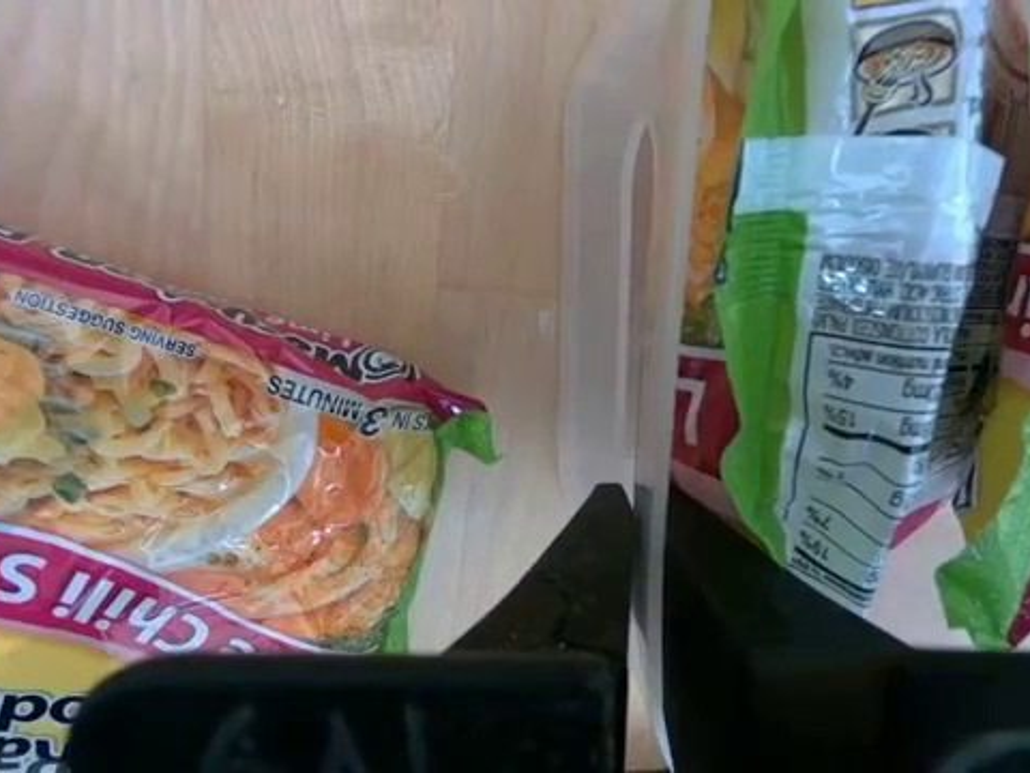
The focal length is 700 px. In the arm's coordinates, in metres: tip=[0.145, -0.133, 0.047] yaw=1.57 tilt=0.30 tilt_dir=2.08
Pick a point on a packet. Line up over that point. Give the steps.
Packet: at (155, 458)
Spot straight below the gripper: (534, 418)
Gap right in the picture ≈ -0.073 m
Gap up in the picture ≈ 0.005 m, ignoring height (the point only appears below the landing spot because of the viewpoint)
Picture right, in the arm's axes = (cos(yaw), sin(yaw)) = (cos(1.57), sin(1.57)) = (0.001, 1.000)
Picture up, in the arm's axes = (-sin(yaw), cos(yaw)) = (-1.000, 0.001)
Move = gap right × picture right + gap up × picture up = -0.073 × (0.001, 1.000) + 0.005 × (-1.000, 0.001) = (-0.005, -0.073) m
Goal = tip + move = (0.145, -0.133) + (-0.005, -0.073) = (0.140, -0.206) m
Length of the move = √((-0.005)² + (-0.073)²) = 0.073 m
Already lined up (within 0.02 m)? 0.073 ≥ 0.02, so no
